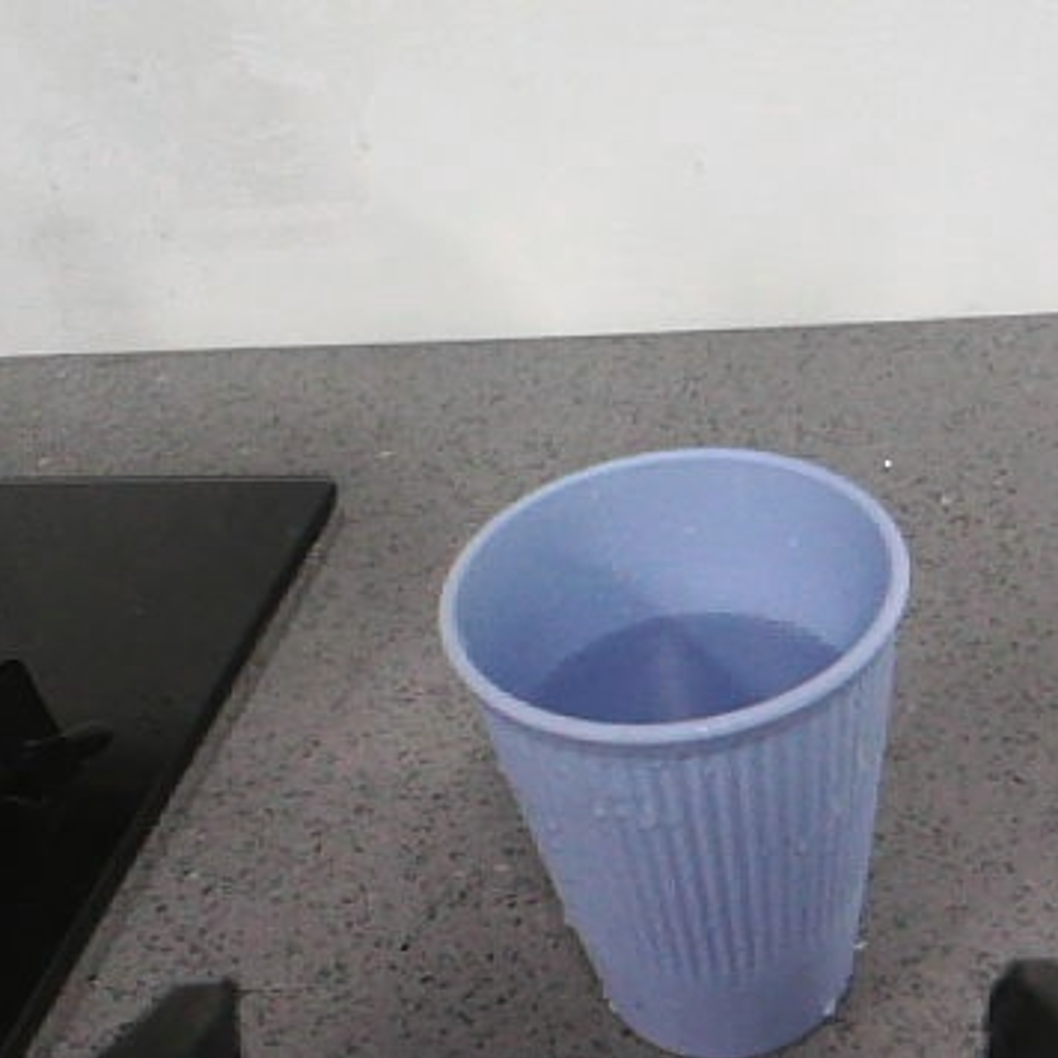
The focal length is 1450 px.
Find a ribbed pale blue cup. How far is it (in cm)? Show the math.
Position in the image: (667, 625)
Opposite edges: (615, 1012), (694, 450)
Size in pixels = √((694 − 615)² + (1012 − 450)²) = 568 px
Physical size ≈ 11.7 cm
Distance from the camera = focal length × physical size ÷ size in pixels = 1450 × 11.7 ÷ 568 = 29.9 cm
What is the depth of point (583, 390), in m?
0.520
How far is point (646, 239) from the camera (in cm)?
53.1
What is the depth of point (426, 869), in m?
0.358
